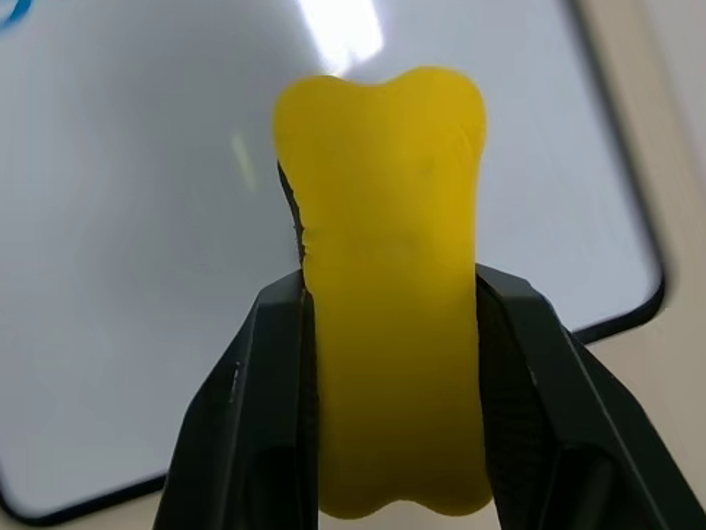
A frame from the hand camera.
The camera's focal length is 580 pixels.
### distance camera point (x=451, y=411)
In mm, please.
Roughly 83 mm.

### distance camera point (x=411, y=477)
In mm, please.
Roughly 84 mm.

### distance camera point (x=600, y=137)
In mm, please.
Roughly 141 mm.

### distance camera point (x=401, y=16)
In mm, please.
Roughly 138 mm.

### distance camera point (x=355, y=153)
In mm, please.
Roughly 87 mm.

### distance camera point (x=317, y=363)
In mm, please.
Roughly 83 mm.

